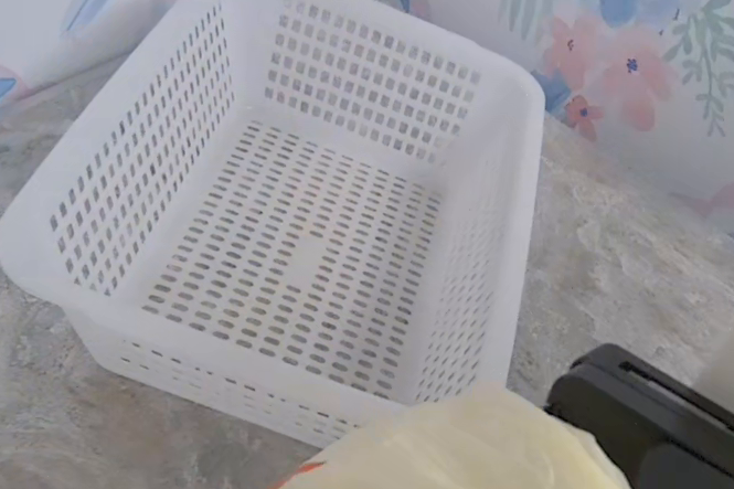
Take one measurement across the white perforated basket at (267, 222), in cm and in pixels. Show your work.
True span ≈ 26.7 cm
Opposite edges: (74, 122), (521, 287)
Span in pixels = √((521 − 74)² + (287 − 122)²) = 476 px
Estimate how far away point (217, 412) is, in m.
0.451
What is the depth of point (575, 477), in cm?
11.9
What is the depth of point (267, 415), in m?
0.428
